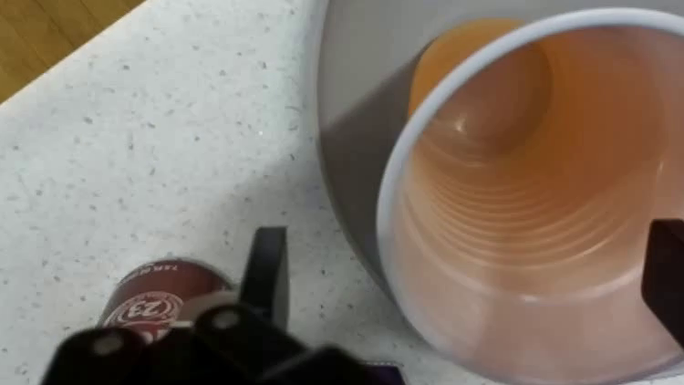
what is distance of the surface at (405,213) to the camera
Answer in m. 0.179 metres.
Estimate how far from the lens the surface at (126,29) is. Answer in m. 0.245 metres.
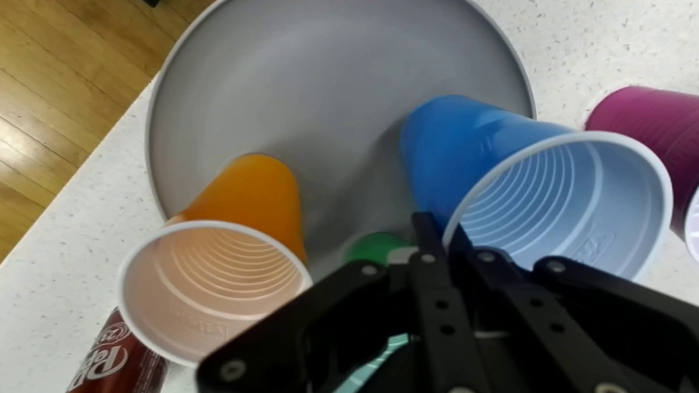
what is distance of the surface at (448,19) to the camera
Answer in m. 0.256 metres.
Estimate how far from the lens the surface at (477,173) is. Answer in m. 0.143 metres.
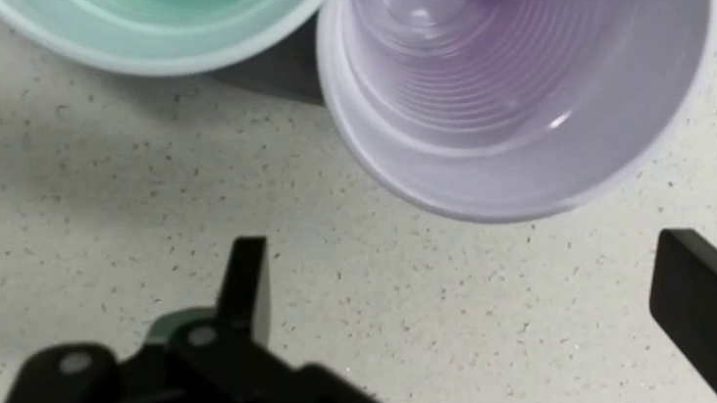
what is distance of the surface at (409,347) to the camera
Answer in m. 0.345 metres.
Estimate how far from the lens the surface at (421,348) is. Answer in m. 0.346 metres.
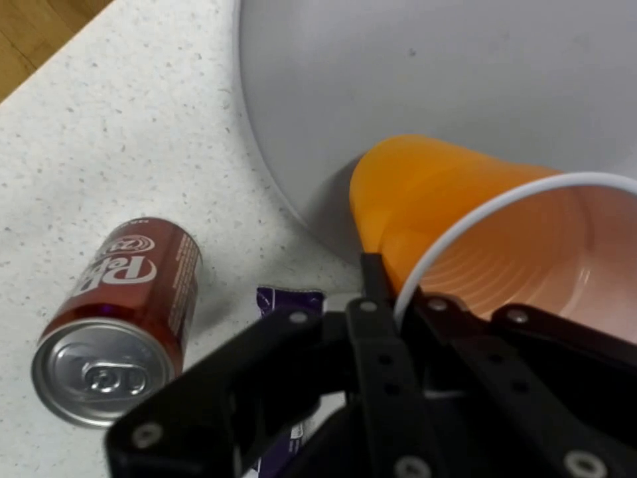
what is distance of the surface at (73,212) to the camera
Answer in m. 0.261 metres.
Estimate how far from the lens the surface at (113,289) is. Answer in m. 0.191 metres.
